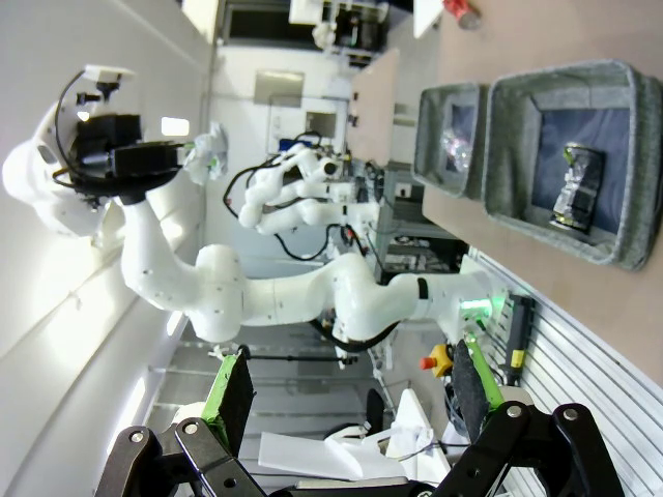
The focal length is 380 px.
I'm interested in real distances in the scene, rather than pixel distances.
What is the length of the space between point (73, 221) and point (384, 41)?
455.3 cm

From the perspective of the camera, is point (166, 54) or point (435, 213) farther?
point (166, 54)

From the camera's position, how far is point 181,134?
4.203 meters

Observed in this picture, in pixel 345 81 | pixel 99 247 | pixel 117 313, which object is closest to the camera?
pixel 99 247

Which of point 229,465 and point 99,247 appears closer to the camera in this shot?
point 229,465

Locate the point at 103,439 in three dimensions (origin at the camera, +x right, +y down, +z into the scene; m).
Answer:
(-1.699, 1.363, 2.245)

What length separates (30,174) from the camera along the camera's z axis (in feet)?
1.188

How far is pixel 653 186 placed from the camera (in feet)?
0.929

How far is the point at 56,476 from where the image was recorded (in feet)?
5.128

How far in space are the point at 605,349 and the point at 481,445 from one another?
618mm

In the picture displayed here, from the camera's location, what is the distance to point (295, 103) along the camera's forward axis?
5.196 meters

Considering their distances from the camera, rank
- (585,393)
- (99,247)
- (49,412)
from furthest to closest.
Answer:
(99,247) → (49,412) → (585,393)

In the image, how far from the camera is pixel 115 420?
249.4 centimetres

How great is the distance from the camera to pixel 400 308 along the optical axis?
33.92 inches

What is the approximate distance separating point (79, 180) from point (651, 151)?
0.609 meters

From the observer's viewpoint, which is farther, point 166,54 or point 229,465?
point 166,54

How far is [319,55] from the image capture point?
16.419 ft

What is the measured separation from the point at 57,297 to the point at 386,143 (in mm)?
2096

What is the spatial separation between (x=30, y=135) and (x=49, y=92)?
311 mm

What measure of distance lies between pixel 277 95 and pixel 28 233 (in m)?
4.273

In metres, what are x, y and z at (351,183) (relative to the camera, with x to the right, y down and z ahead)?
(0.140, -0.481, 2.455)

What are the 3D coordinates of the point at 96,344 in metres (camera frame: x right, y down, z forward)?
(-1.685, 0.629, 2.333)

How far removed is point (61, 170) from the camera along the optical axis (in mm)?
345
